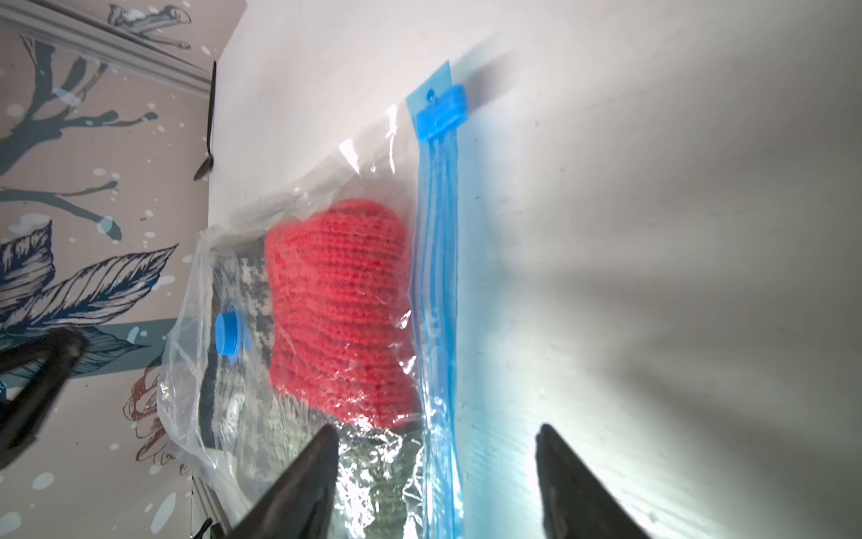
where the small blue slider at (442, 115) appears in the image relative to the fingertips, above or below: above
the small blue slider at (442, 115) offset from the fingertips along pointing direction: 8.3 cm
